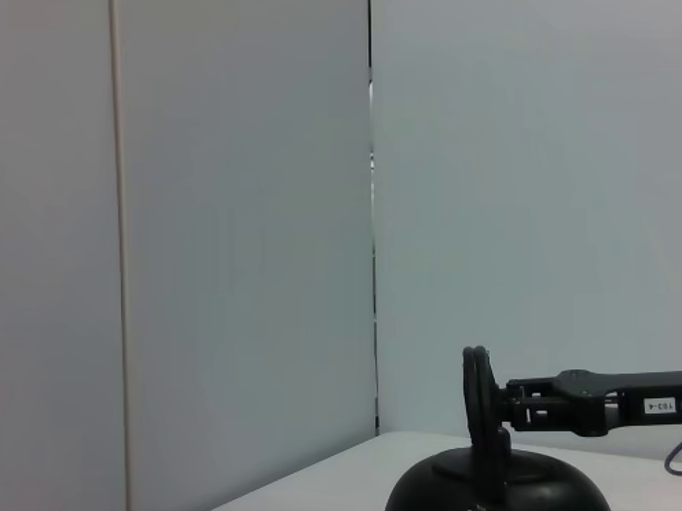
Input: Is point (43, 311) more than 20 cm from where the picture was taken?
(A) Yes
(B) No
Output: A
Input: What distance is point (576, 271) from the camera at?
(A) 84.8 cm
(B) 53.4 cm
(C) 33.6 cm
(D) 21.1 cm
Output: A
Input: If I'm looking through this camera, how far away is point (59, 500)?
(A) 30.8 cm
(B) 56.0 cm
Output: B
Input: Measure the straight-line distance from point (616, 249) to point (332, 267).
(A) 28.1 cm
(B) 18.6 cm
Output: A
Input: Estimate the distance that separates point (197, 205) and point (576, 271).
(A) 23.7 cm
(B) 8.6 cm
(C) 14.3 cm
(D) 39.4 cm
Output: D
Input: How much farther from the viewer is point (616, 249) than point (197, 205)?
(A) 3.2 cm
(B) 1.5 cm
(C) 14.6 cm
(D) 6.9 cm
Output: C
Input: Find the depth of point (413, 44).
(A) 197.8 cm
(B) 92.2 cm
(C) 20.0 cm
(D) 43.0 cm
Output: B
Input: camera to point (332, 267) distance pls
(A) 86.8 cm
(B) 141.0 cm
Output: A
